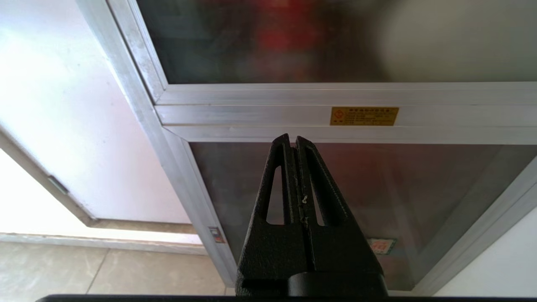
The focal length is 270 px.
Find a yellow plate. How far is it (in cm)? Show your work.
Position in the image: (363, 115)
Endpoints: (331, 116), (396, 116)
Size in pixels = 396 - 331 = 65 px
Physical size ≈ 8.9 cm
Distance from the camera = focal length × physical size / size in pixels = 270 × 8.9 / 65 = 37.0 cm
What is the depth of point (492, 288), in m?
0.616
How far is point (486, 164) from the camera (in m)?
0.427
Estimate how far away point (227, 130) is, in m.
0.424
